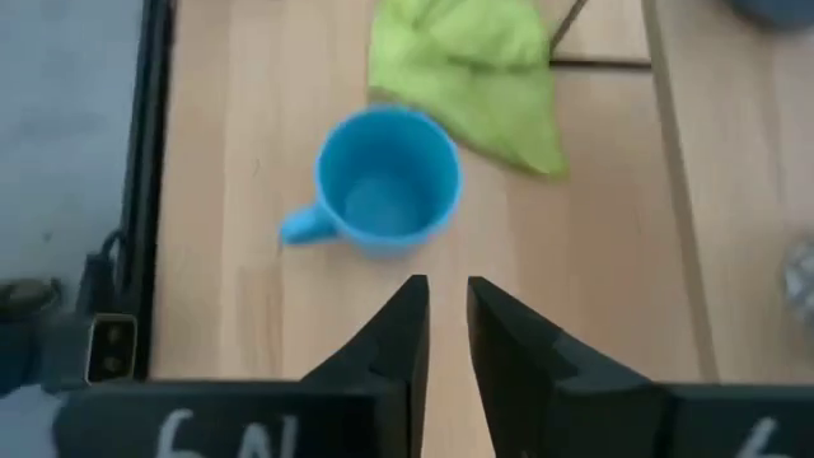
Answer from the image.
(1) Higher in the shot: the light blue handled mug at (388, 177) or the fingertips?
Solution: The light blue handled mug at (388, 177)
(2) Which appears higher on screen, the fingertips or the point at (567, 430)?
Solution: The fingertips
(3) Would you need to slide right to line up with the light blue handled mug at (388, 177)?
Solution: No
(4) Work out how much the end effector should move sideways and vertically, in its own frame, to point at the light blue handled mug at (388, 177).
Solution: Left by 2.4 cm and down by 2.2 cm
